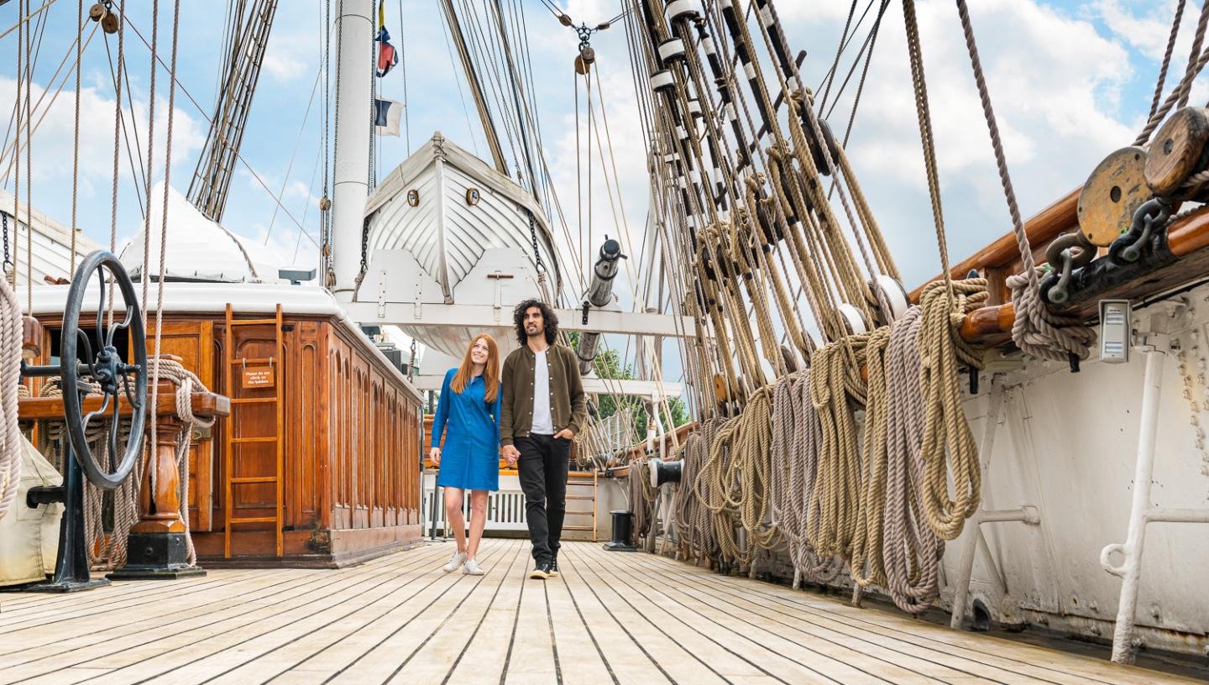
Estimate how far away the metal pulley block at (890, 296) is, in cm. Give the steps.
Endpoints: (878, 274), (901, 319)
True span ≈ 16.6 cm
Span in pixels = √((901 - 878)² + (319 - 274)²) = 51 px
Focal length ≈ 1090 px
Distance from the camera = focal length × true span / span in pixels = 1090 × 16.6 / 51 = 354.8 cm
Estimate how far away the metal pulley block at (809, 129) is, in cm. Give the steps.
Endpoints: (796, 89), (829, 175)
True span ≈ 38.0 cm
Span in pixels = √((829 - 796)² + (175 - 89)²) = 92 px
Distance from the camera = focal length × true span / span in pixels = 1090 × 38.0 / 92 = 450.2 cm
